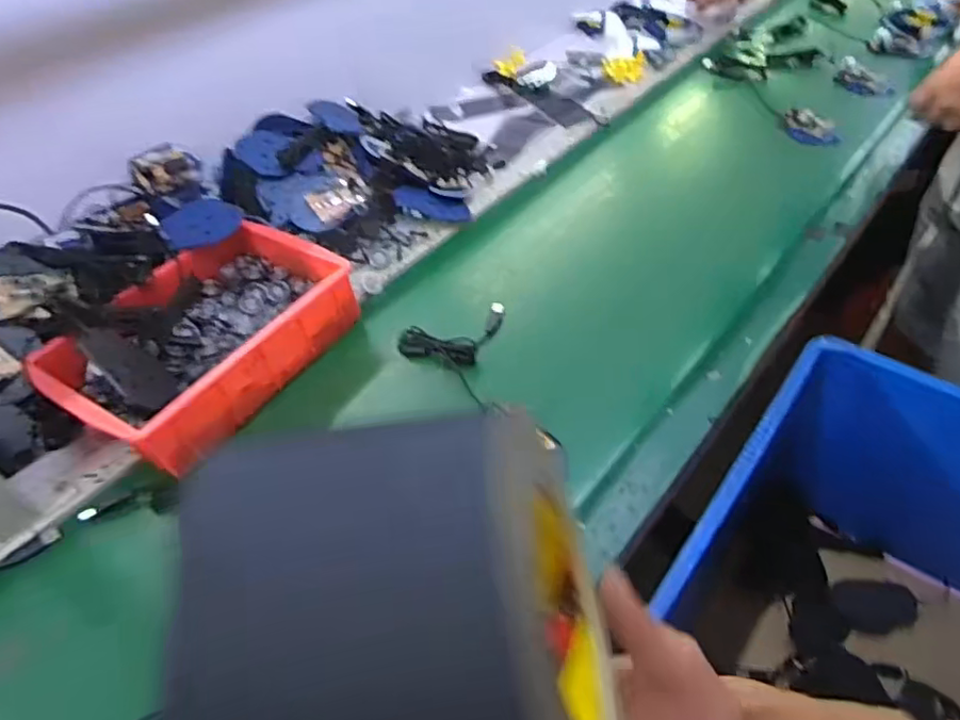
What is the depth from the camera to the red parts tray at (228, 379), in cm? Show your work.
Edge pixels: (89, 428), (319, 245)
Physical size across the view ≈ 33.6 cm
Size in the image = √((319 - 89)² + (428 - 245)²) = 294 px
Focal length ≈ 630 px
Distance from the camera = focal length · physical size / size in the image = 630 · 33.6 / 294 = 72.0 cm
